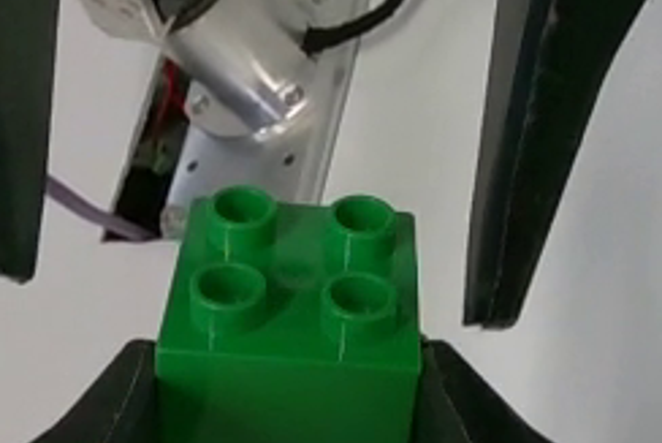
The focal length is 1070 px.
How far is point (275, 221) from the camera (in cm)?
14.6
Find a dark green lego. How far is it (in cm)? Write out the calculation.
Position in the image: (291, 330)
Endpoints: (159, 364), (416, 383)
Size in pixels = sqrt((416 - 159)**2 + (383 - 364)**2) = 258 px
Real size ~ 3.1 cm
Depth = focal length * real size / size in pixels = 1070 * 3.1 / 258 = 12.9 cm
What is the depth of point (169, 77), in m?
0.59
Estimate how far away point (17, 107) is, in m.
0.14
